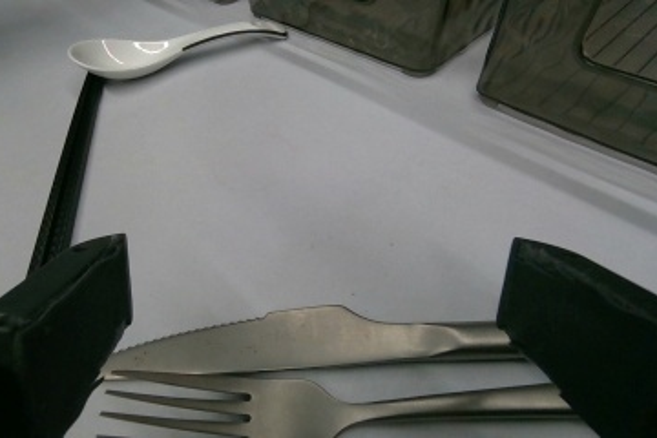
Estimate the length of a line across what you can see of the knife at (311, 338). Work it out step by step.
Actual size ≈ 1.9 cm
Opposite edges: (310, 308), (313, 366)
Size in pixels = √((313 - 310)² + (366 - 308)²) = 58 px
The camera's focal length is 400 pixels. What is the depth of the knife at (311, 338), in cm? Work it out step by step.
Depth = focal length · actual size / size in pixels = 400 · 1.9 / 58 = 13.1 cm
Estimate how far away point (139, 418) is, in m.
0.119
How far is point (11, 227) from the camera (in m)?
0.182
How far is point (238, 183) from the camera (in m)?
0.179
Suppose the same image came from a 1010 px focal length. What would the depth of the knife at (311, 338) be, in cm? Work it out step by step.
Depth = focal length · actual size / size in pixels = 1010 · 1.9 / 58 = 33.1 cm
